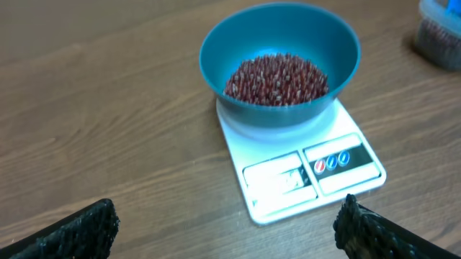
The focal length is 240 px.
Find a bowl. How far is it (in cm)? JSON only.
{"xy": [293, 28], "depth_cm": 30.6}
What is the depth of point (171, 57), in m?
0.432
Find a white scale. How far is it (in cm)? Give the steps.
Location: (306, 162)
Edges: (234, 164), (356, 125)
Size in the image = √((356 − 234)² + (164 − 125)²) = 128 px
Actual size ≈ 15.2 cm
Depth = focal length × actual size ÷ size in the image = 240 × 15.2 ÷ 128 = 28.5 cm
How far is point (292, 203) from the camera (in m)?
0.247
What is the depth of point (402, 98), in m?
0.315
